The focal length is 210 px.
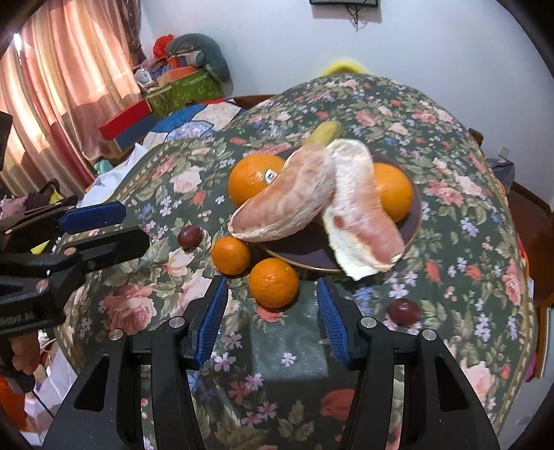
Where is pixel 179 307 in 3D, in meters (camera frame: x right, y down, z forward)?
(-0.075, 0.065, 0.158)

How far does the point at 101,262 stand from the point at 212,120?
0.922 m

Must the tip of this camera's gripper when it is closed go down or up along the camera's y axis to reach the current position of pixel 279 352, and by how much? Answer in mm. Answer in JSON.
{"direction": "down", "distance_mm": 47}

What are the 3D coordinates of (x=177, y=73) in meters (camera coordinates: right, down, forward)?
(-0.647, -1.086, 1.088)

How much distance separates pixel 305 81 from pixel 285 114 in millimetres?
1078

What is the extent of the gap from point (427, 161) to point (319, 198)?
0.803 ft

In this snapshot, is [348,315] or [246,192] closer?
[348,315]

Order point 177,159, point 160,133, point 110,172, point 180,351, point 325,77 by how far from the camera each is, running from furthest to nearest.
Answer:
point 160,133 > point 110,172 > point 325,77 > point 177,159 > point 180,351

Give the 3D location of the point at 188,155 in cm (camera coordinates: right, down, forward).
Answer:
(-12.3, -11.2, 29.5)

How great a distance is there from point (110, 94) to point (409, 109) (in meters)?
1.847

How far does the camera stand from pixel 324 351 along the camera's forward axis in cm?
12.6

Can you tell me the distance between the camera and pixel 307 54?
3.315 feet

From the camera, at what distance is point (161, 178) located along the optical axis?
267 millimetres

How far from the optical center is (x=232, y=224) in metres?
0.177

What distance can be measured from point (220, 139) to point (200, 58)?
1.387m

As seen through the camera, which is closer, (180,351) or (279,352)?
(180,351)

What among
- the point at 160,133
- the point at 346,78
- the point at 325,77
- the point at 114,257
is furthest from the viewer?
the point at 160,133

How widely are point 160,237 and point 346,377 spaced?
218mm

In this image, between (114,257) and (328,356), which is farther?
(328,356)

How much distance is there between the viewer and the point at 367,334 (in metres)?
0.068

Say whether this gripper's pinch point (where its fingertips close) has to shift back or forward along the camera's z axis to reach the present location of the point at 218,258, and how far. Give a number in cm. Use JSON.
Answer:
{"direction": "forward", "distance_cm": 4.2}

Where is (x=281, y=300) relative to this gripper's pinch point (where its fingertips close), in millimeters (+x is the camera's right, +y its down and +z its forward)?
(7, 12, 12)

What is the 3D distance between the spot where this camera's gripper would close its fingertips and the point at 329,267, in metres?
0.049

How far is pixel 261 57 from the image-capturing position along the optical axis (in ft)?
3.737

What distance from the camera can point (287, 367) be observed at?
12.2 cm

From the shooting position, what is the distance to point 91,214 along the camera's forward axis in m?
0.117

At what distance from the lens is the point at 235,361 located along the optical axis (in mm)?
127
